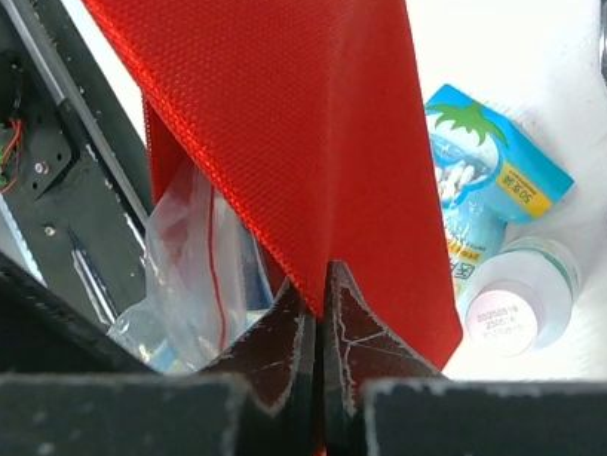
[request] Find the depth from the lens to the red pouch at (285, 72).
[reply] 0.113m
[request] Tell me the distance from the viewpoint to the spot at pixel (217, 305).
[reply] 0.147m
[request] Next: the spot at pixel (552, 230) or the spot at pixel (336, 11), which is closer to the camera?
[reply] the spot at pixel (336, 11)
